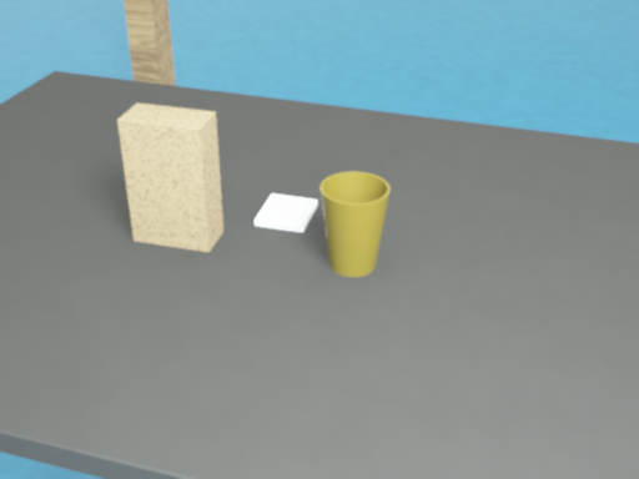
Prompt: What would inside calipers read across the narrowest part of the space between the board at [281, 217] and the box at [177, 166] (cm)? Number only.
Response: 4

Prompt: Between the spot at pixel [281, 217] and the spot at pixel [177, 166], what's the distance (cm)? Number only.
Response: 17

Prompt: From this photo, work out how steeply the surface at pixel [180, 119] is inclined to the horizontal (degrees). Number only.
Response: 0

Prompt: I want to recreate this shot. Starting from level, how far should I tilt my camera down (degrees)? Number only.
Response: 32

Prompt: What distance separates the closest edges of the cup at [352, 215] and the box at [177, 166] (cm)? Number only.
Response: 13

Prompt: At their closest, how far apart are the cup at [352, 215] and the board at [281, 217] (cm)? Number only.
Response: 6

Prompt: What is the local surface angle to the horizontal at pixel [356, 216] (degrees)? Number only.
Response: 83

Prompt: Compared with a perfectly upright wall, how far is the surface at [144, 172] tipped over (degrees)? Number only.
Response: 0

